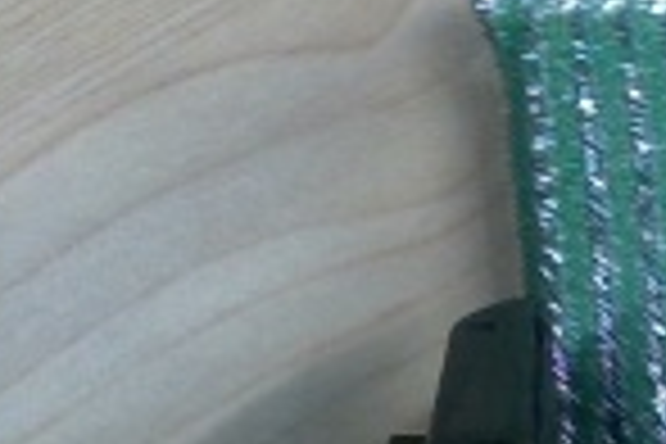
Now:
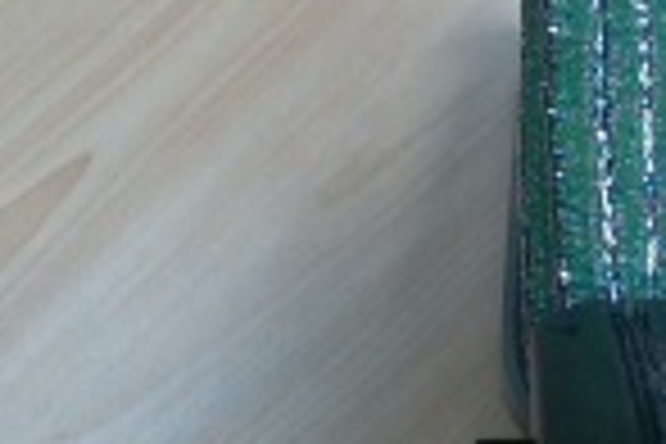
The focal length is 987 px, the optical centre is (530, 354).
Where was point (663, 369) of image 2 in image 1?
on the gripper
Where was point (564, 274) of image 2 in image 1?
moved
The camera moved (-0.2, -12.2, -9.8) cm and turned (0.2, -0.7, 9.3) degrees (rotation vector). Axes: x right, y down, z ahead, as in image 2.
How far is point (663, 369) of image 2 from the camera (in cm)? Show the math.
In image 1: it moves with the camera, so can't triangulate
Depth by eye ≈ 9.8 cm
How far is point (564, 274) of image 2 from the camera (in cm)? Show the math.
In image 1: it moved, so can't triangulate
Depth by eye ≈ 13.2 cm
